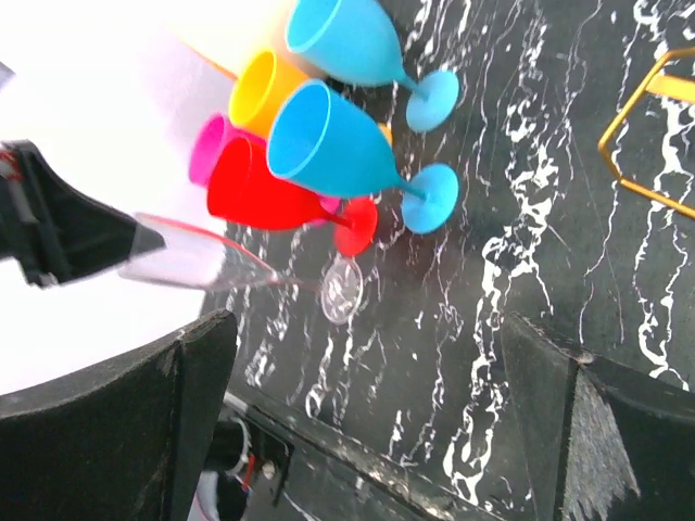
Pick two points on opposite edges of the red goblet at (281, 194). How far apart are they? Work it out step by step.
Actual size ≈ 18.4 cm
Endpoints: (212, 170), (376, 228)
Size in the image = √((376 − 212)² + (228 − 170)²) = 174 px
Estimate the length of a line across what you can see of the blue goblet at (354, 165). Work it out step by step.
Actual size ≈ 18.4 cm
Endpoints: (278, 114), (441, 225)
Size in the image = √((441 − 278)² + (225 − 114)²) = 197 px
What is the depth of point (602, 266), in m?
0.343
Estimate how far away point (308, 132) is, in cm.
41.9
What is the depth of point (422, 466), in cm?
40.6
